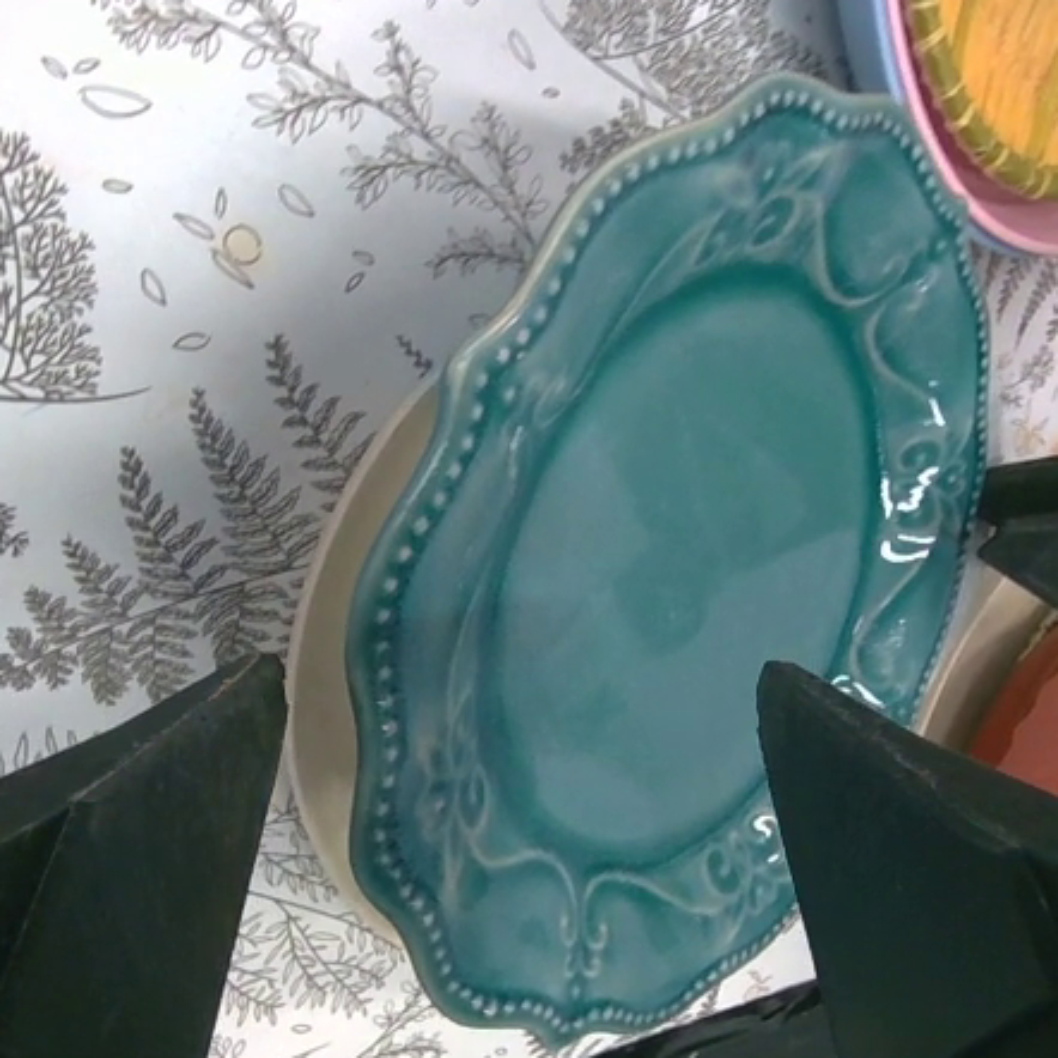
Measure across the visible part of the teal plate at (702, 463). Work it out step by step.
Physical span ≈ 18.0 cm
Edges: (477, 1024), (866, 97)
Span in pixels = √((866 - 477)² + (1024 - 97)²) = 1005 px
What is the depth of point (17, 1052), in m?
0.07
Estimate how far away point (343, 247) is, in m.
0.20
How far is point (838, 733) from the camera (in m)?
0.11
